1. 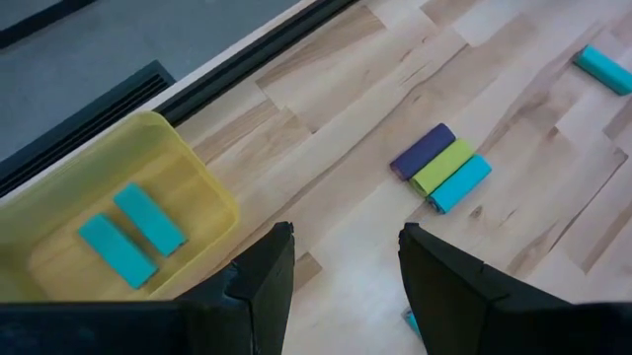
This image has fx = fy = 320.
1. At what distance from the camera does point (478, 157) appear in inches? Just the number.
13.5
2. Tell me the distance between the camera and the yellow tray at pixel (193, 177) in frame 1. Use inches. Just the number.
12.6
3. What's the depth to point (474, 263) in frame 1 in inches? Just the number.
2.9
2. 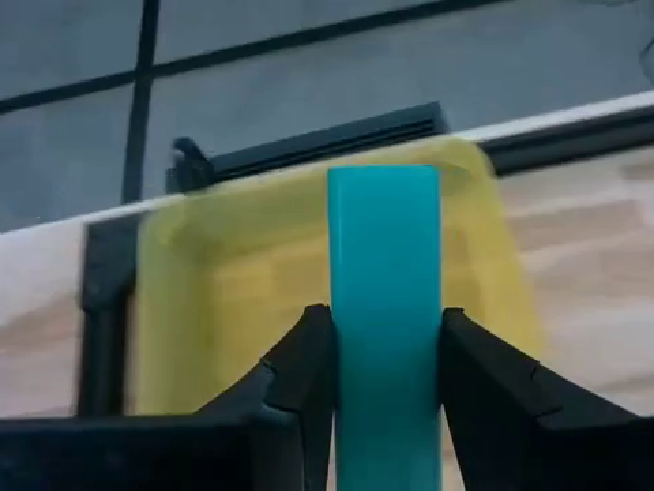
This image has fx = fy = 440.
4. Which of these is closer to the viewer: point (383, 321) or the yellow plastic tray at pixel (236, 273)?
point (383, 321)
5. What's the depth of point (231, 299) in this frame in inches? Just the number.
11.5
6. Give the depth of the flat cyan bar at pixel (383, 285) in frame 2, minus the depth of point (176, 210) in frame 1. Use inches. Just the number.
-8.6
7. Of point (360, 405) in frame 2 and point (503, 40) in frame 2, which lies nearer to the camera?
point (360, 405) in frame 2
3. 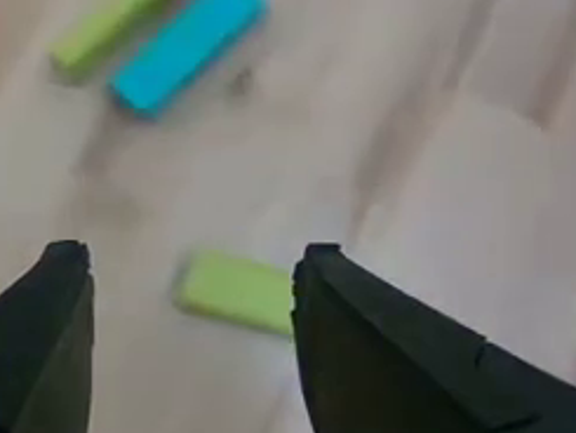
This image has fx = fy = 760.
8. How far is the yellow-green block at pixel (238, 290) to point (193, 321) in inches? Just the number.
1.0
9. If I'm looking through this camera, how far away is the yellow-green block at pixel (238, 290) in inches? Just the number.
12.3
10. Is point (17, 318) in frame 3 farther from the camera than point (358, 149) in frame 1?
No
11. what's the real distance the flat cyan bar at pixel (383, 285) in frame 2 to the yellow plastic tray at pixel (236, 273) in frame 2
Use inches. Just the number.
8.6
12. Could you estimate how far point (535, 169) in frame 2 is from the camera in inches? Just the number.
11.0
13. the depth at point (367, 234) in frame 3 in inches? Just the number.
13.3
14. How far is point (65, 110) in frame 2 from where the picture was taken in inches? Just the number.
65.5
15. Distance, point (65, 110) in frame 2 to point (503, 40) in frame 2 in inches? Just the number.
61.2
